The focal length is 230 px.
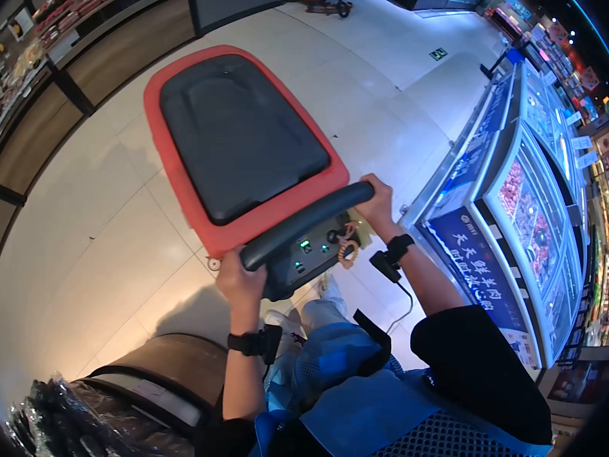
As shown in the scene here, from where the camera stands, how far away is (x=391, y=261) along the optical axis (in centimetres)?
40.5

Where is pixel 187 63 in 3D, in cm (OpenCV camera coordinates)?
(-35.0, -49.5, 51.0)

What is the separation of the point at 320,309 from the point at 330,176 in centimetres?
47.4

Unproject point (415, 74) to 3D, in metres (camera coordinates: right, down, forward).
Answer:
(1.145, -1.533, 1.788)

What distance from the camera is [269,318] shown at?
1172 millimetres

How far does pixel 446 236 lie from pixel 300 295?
3.133 feet

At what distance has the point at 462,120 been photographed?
1.796 meters

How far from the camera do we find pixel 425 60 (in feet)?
6.229

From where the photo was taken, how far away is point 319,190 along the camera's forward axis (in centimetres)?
51.9

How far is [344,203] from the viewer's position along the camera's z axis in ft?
1.254

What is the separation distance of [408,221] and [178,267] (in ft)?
4.670

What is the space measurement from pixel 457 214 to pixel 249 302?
1161 millimetres

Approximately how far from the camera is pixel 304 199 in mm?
504

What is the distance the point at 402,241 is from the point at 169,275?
4.299 feet

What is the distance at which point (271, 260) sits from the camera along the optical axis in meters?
0.486

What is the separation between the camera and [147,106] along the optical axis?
1.798 feet

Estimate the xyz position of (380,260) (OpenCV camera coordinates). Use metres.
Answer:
(0.145, 0.061, 0.426)

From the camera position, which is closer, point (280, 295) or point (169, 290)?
point (280, 295)

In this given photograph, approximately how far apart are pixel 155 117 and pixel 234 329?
1.985 ft
